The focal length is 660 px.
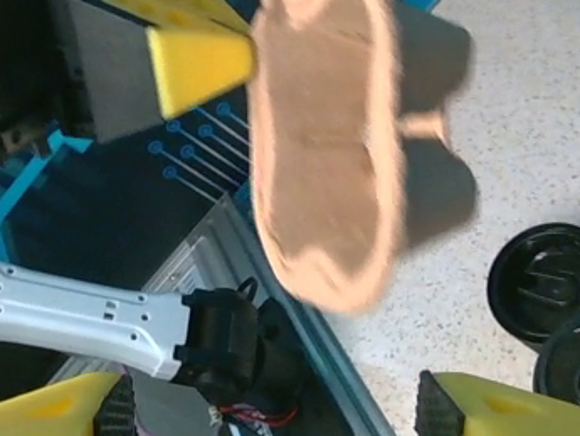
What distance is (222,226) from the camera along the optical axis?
876mm

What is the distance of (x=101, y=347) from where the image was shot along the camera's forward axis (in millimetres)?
538

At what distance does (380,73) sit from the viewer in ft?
0.517

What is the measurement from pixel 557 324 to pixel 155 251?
58.7 centimetres

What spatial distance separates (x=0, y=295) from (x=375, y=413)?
32.7cm

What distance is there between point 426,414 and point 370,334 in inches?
21.51

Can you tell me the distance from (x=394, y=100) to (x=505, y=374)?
1.381 feet

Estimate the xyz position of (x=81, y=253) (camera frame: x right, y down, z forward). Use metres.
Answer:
(-0.279, 0.046, 0.876)

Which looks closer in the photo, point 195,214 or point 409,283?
point 409,283

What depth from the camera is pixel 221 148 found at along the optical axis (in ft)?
2.853

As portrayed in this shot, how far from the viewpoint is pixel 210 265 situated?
85.5cm

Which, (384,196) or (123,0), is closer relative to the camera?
(384,196)

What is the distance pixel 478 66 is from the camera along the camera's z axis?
688 millimetres

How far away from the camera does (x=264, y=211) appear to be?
0.238 meters

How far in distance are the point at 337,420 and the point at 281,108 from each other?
1.403ft

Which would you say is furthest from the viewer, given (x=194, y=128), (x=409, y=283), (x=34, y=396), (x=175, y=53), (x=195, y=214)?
(x=195, y=214)

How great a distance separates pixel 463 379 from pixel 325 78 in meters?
0.162

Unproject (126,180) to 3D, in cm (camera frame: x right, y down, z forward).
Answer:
(-21.1, -4.8, 84.3)

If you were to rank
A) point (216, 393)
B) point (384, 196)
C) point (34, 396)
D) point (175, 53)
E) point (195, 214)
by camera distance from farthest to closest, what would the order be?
point (195, 214) → point (216, 393) → point (175, 53) → point (384, 196) → point (34, 396)

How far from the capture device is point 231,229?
86.0 cm

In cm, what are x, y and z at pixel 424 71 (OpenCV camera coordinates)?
(3.7, -4.0, 18.0)

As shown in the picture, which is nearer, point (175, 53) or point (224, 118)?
point (175, 53)

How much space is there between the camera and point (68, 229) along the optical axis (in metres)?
0.850
